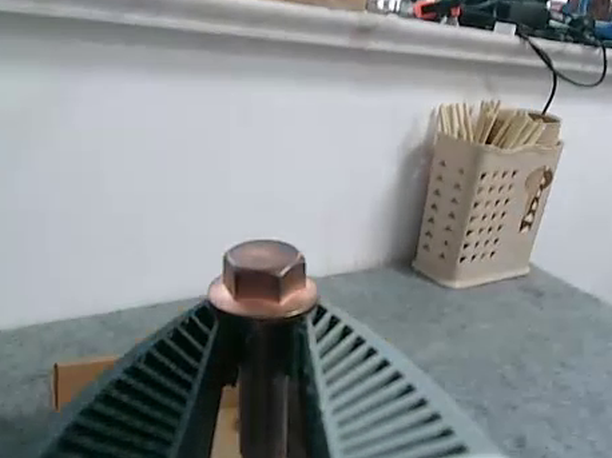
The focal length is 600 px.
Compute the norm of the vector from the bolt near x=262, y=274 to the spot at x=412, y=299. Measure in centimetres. 52.3 cm
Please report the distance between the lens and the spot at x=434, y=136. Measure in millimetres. 678 mm
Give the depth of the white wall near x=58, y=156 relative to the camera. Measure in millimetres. 450 mm
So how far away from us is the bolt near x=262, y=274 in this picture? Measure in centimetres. 11.7 cm
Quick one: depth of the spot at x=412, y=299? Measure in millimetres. 622 mm
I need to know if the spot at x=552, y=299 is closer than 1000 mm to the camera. yes
